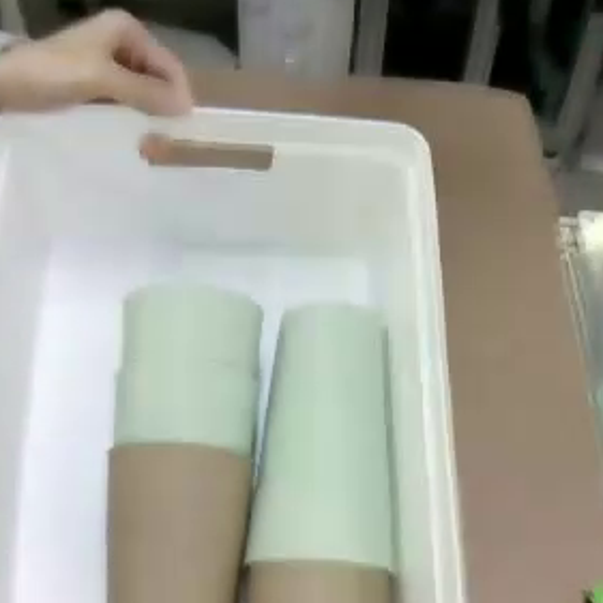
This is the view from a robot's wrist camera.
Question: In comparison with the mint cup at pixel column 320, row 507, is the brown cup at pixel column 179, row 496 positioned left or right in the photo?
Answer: Left

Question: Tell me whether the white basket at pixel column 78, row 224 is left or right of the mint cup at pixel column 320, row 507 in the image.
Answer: Left

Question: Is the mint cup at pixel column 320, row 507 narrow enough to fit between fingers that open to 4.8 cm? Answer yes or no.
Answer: No

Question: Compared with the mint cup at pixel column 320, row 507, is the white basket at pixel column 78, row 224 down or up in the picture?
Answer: Up

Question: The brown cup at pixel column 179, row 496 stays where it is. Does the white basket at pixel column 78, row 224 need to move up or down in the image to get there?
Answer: Down

